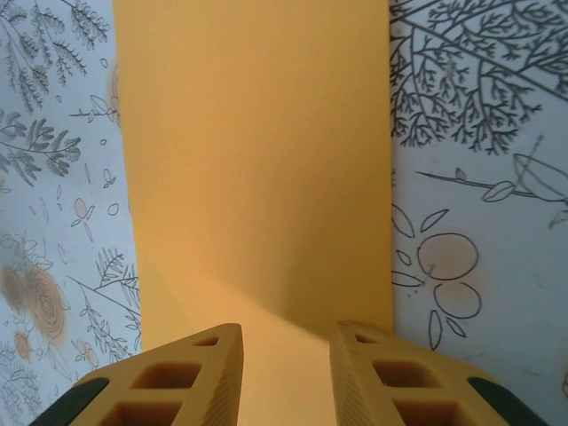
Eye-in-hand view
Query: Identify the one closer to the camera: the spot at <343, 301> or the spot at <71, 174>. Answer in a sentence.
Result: The spot at <343, 301> is nearer.
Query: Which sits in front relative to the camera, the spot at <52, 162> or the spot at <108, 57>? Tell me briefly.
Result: The spot at <108, 57>, by the look of it.
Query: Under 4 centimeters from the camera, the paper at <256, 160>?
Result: no
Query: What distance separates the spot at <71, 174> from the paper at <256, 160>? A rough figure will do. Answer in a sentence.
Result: I get 11 centimeters.
